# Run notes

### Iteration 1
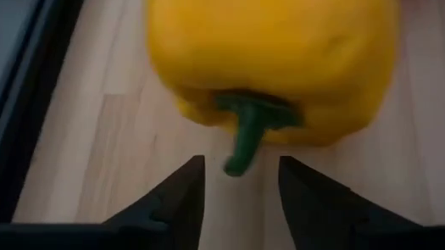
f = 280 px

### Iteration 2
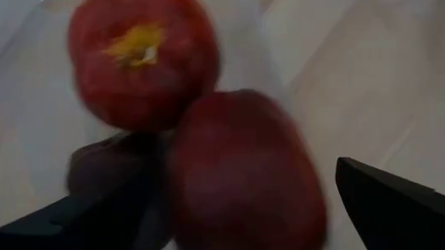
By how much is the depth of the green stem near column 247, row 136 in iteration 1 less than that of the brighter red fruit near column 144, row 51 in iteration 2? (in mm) 41
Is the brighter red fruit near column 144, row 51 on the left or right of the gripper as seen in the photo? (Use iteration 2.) left
